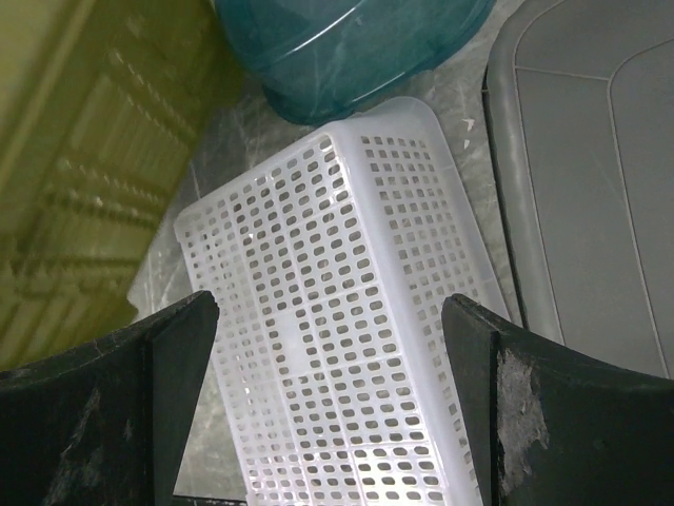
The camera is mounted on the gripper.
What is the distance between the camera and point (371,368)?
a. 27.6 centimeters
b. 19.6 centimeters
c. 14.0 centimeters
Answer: a. 27.6 centimeters
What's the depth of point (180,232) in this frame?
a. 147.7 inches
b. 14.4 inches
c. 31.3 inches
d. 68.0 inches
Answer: b. 14.4 inches
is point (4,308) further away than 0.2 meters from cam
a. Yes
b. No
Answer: a. Yes
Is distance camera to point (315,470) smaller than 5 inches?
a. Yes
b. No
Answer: b. No
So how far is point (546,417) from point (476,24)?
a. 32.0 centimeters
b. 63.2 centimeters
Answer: a. 32.0 centimeters
